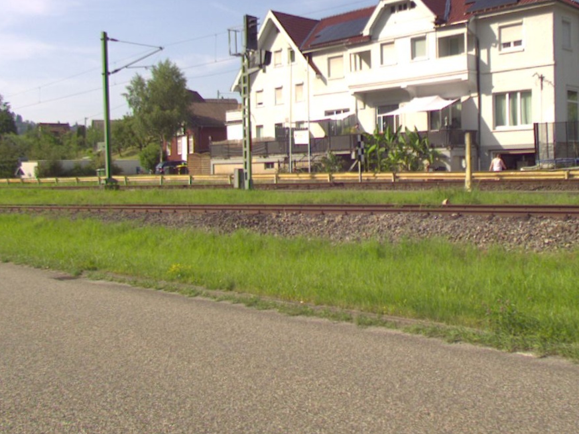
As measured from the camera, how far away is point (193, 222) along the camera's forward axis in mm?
16738

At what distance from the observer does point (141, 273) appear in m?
11.3

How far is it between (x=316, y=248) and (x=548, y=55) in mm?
25704

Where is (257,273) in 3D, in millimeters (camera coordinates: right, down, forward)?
(-474, 840, 10234)

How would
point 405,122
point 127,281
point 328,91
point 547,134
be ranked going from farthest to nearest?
point 328,91 → point 405,122 → point 547,134 → point 127,281

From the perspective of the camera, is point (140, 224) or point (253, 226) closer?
point (253, 226)

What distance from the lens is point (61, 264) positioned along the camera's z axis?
512 inches

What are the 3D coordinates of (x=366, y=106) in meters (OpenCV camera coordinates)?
(5.03, -6.96, 42.29)

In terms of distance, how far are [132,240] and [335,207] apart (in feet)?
16.7

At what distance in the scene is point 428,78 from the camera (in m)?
37.4

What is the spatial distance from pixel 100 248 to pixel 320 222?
5.36 meters

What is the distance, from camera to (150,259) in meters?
13.0

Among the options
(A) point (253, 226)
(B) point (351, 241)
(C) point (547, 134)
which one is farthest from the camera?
(C) point (547, 134)

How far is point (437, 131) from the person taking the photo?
1533 inches

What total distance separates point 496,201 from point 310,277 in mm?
7506

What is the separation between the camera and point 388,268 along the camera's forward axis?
9.49 meters

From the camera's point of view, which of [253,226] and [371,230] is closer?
[371,230]

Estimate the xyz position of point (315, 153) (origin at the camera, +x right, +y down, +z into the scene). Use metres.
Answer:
(1.70, -3.95, 41.85)

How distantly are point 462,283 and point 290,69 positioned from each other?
1624 inches

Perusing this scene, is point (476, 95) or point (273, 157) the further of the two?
point (273, 157)

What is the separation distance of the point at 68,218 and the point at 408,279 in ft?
50.7

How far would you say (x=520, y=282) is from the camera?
7858 millimetres

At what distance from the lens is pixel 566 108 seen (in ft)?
112
